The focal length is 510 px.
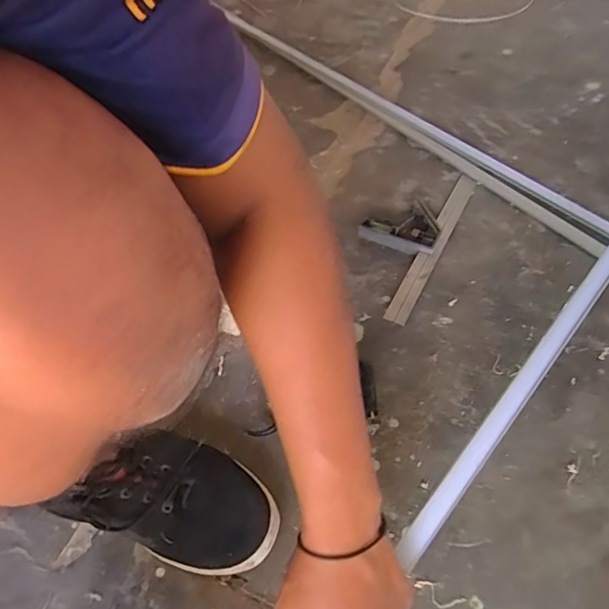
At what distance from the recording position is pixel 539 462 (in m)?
0.476

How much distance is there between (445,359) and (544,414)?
117 millimetres

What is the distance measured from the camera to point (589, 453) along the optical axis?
18.80 inches

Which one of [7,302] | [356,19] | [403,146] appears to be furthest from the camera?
[356,19]

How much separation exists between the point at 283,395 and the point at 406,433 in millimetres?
243

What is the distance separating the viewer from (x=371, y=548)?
31.9cm

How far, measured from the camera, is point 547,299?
59.0 centimetres

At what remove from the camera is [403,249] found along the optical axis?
0.657 metres

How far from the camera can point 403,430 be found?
20.16 inches

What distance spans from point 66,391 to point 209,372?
1.405 feet

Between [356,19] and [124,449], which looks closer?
[124,449]

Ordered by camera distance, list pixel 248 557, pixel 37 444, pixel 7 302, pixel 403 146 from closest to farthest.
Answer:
1. pixel 7 302
2. pixel 37 444
3. pixel 248 557
4. pixel 403 146

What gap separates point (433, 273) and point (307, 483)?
396 mm

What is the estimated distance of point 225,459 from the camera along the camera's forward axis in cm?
48.4

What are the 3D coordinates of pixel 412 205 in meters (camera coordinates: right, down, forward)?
(0.154, -0.138, 0.715)

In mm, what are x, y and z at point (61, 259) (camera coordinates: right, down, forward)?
(-64, -12, 139)

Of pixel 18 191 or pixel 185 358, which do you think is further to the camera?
pixel 185 358

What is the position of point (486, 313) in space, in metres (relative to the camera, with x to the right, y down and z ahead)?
(0.218, 0.012, 0.595)

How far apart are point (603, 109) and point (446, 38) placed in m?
0.373

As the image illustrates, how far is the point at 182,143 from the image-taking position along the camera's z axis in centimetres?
20.7

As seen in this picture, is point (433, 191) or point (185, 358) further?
point (433, 191)

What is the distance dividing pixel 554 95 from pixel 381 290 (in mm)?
550

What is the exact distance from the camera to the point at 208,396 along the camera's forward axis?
0.559m
